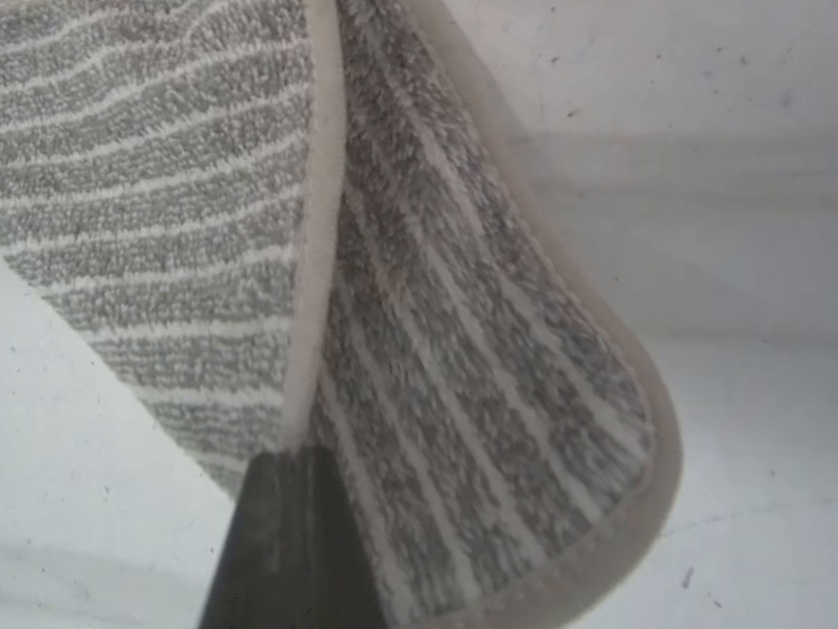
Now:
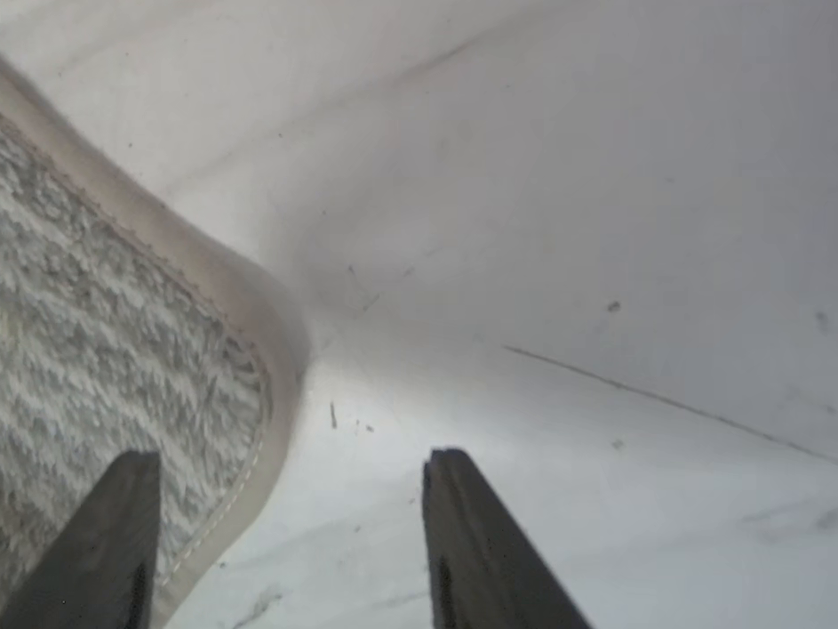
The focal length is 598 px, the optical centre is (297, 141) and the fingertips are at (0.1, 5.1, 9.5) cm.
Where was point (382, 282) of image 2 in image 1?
[794, 498]
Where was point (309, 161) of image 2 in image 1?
[776, 373]
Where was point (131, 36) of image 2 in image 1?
[668, 199]
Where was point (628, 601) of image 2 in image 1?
out of view
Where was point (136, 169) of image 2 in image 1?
[613, 301]
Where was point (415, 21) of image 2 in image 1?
out of view
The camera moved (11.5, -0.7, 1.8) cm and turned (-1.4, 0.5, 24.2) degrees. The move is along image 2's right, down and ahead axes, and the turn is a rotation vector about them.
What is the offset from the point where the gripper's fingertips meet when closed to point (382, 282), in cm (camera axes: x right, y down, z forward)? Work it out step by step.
In image 1: (794, 498)
Lens distortion: small
Without the rotation = (794, 498) rotated by (1.4, -0.5, -24.2) degrees = (878, 248)
Shift in x = 878 - 382 = 496 px
Pixels from centre = 878 - 297 = 581 px
Depth = (focal length * move right - pixels from centre * move ahead) / shift = (598 * 11.5 - 581 * 1.8) / 496 = (6877 - 1045.8) / 496 = 5831.2 / 496 = 11.8 cm
Right of the camera ~ 1.7 cm
Down from the camera ~ 2.6 cm
Offset = (right, down, depth) - fingertips = (1.7, 2.6, 11.8) - (0.1, 5.1, 9.5) = (1.6, -2.5, 2.3) cm
Between the fingers? no
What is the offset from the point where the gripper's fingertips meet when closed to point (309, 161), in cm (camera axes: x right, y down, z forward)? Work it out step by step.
In image 1: (776, 373)
Lens distortion: small
Without the rotation = (776, 373) rotated by (1.4, -0.5, -24.2) degrees = (814, 143)
Shift in x = 814 - 309 = 505 px
Pixels from centre = 814 - 297 = 517 px
Depth = (focal length * move right - pixels from centre * move ahead) / shift = (598 * 11.5 - 517 * 1.8) / 505 = (6877 - 930.6) / 505 = 5946.4 / 505 = 11.8 cm
Right of the camera = (x - centre x) * depth / focal length = (309 - 297) * 11.8 / 598 = 0.2 cm
Down from the camera = (y - centre y) * depth / focal length = (161 - 141) * 11.8 / 598 = 0.4 cm
Offset = (right, down, depth) - fingertips = (0.2, 0.4, 11.8) - (0.1, 5.1, 9.5) = (0.1, -4.7, 2.3) cm
Between the fingers? no
